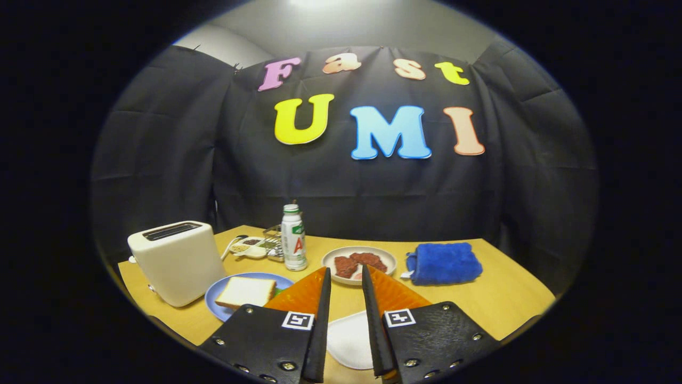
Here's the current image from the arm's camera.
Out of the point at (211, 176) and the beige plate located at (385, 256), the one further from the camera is the point at (211, 176).
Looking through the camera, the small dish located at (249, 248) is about 0.48 metres away.
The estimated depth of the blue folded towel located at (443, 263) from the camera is 0.34 metres.
